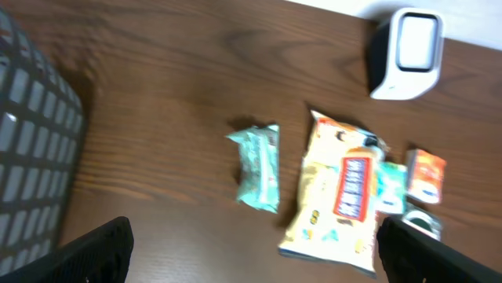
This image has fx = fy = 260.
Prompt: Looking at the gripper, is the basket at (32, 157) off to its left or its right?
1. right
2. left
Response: 2

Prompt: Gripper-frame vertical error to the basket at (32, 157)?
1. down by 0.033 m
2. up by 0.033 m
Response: 1

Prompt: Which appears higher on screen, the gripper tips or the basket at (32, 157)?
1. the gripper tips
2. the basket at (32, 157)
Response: 2

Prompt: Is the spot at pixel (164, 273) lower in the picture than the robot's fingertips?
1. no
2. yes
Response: 2

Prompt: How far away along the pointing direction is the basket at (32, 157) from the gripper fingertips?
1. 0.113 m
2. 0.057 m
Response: 1

